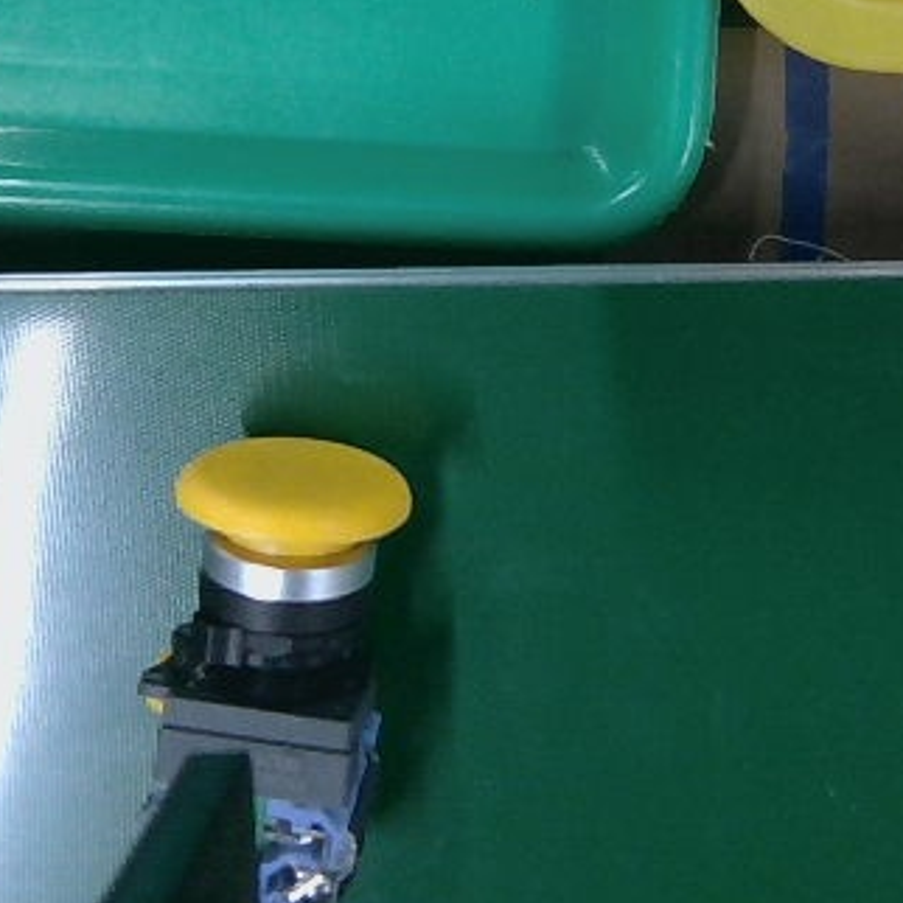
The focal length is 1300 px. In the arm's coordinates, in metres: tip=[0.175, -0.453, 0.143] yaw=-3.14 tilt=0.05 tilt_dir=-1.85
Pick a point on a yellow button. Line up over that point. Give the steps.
Yellow button: at (290, 500)
Where the gripper would land: (611, 603)
Offset right in the picture ≈ -0.053 m
Offset up in the picture ≈ 0.025 m
Picture right, in the arm's axes = (cos(yaw), sin(yaw)) = (cos(-3.14), sin(-3.14)) = (-1.000, -0.002)
Picture up, in the arm's axes = (-sin(yaw), cos(yaw)) = (0.002, -1.000)
Move = offset right · picture right + offset up · picture up = -0.053 · (-1.000, -0.002) + 0.025 · (0.002, -1.000) = (0.053, -0.025) m
New position = tip + move = (0.175, -0.453) + (0.053, -0.025) = (0.228, -0.478) m
Length of the move = √(0.053² + (-0.025)²) = 0.059 m
Lined up to begin with (within 0.02 m)? 0.059 ≥ 0.02, so no
